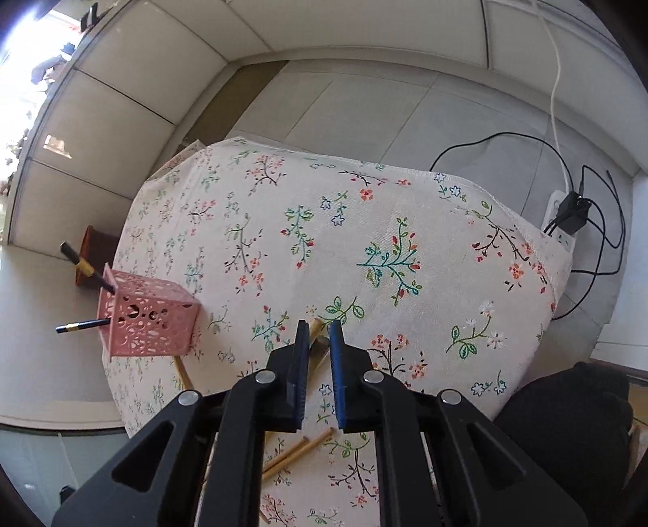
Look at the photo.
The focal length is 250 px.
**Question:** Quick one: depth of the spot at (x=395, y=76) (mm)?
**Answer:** About 499 mm.

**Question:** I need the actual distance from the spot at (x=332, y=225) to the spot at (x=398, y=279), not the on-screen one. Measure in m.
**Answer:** About 0.067 m.

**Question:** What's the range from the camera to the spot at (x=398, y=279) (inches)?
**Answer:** About 6.3 in.

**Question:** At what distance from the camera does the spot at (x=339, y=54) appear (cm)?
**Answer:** About 57.8 cm.

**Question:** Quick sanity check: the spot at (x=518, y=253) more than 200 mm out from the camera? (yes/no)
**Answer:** No.

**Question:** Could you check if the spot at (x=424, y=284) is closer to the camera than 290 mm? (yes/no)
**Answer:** Yes.

